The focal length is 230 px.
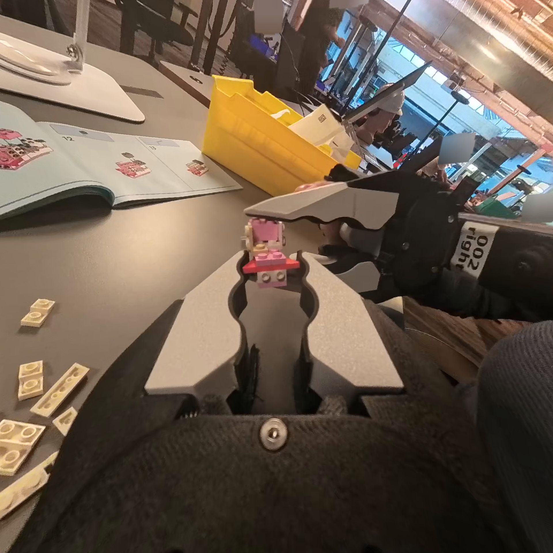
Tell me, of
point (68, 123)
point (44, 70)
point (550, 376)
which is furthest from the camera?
point (44, 70)

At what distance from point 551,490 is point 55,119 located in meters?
0.53

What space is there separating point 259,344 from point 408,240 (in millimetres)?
141

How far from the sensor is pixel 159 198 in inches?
9.87

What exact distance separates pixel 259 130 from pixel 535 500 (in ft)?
1.46

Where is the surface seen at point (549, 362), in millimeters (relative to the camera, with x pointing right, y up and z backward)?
(212, -67, -180)

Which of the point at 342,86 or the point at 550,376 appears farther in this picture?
the point at 342,86

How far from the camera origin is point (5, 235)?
0.15 metres

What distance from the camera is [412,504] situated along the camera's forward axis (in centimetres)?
4.1

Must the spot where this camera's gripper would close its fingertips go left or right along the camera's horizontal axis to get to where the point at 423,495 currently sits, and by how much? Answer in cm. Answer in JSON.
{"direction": "right", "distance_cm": 2.7}

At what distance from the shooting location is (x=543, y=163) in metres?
4.82

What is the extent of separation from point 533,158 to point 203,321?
763.7 cm

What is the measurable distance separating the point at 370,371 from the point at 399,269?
0.432 feet

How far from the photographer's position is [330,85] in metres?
4.60

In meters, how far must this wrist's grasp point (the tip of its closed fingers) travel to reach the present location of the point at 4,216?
0.18

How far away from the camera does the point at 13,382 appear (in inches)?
4.43

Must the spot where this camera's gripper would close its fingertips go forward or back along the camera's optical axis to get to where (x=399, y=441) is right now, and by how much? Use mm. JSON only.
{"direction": "back", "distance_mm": 103}

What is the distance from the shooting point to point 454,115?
4921 mm

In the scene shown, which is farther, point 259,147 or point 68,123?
point 259,147

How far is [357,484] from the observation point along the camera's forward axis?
43 mm

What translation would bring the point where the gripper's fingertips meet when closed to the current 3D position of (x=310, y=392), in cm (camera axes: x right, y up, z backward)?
(2.7, -10.9, -3.5)

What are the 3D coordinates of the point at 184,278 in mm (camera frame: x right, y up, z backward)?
(-80, -2, -201)

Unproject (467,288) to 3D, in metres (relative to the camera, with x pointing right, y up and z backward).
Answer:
(0.236, -0.015, -0.286)

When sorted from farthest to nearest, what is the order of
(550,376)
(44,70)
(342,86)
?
1. (342,86)
2. (44,70)
3. (550,376)

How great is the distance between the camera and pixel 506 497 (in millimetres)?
164

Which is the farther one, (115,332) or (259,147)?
(259,147)

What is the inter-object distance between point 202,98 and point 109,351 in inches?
25.00
